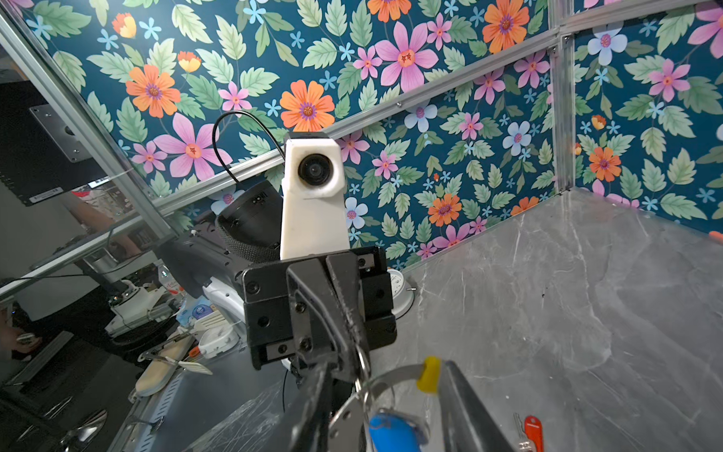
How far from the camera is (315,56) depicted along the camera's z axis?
57.8 cm

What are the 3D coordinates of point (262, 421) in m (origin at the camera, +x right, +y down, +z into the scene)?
(-0.185, 0.351, 0.541)

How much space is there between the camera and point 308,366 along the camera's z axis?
0.17 meters

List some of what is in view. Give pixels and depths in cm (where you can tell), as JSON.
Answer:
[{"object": "red-tagged key", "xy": [531, 435], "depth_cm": 35.1}, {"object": "blue-tagged key", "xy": [392, 442]}, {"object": "yellow segment", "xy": [430, 374], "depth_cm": 8.9}]

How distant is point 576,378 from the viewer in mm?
379

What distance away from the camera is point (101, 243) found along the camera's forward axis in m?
0.70

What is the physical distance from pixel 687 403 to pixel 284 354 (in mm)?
496

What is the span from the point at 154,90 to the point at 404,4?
1.748ft

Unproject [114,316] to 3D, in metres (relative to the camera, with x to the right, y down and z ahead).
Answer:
(-0.930, 0.322, 1.118)

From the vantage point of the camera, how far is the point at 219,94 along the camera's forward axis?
22.81 inches

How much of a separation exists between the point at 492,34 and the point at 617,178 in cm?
45.7

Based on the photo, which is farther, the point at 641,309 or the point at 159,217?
the point at 159,217

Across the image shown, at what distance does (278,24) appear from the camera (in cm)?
54.8

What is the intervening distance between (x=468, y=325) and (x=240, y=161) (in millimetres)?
597

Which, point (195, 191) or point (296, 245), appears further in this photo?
point (195, 191)

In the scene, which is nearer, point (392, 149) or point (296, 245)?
point (296, 245)

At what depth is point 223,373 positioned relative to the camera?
0.69 meters

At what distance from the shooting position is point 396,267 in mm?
821
